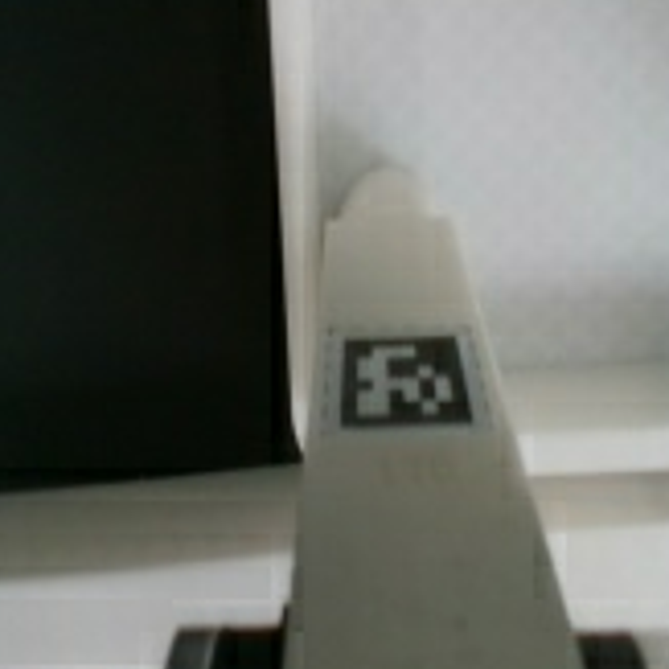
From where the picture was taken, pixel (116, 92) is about 0.182 m away.
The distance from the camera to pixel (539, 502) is 0.171 m.
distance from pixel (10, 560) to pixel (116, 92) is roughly 0.079 m
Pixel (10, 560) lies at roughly 0.188 m from the camera.
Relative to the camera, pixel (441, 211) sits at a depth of 0.180 m.
